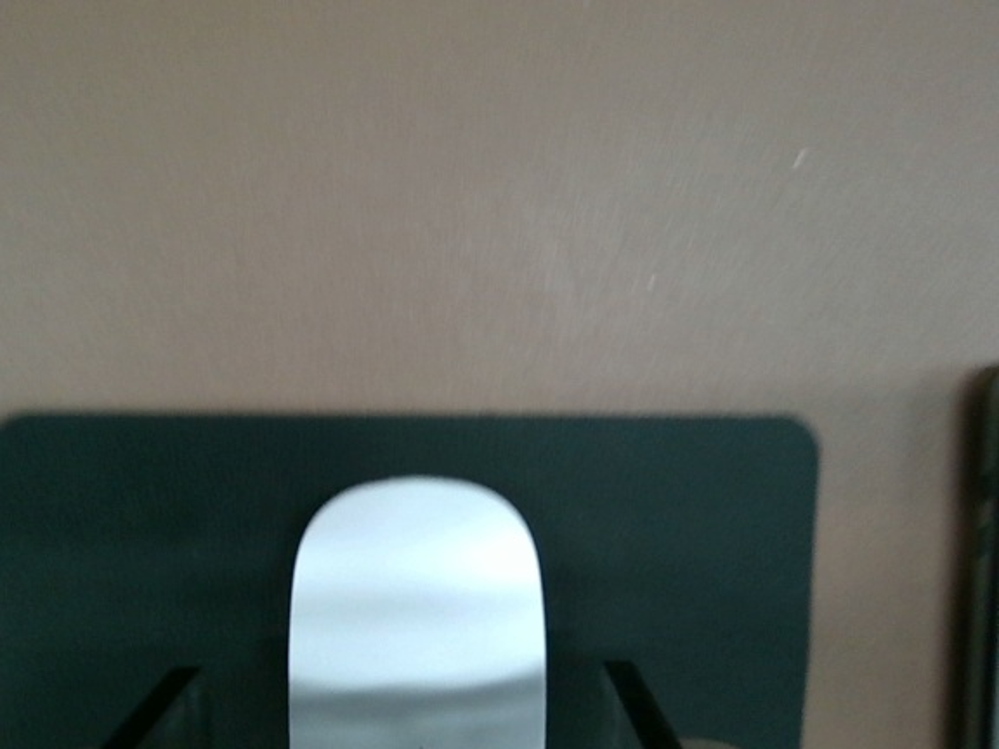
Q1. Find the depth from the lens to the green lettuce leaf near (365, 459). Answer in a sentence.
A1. I can't tell, because I don't see any green lettuce leaf.

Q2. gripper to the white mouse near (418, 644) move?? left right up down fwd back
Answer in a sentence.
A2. It needs 0.1 in to the right, 0.4 in up and 0.2 in back.

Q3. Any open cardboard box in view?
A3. Nope.

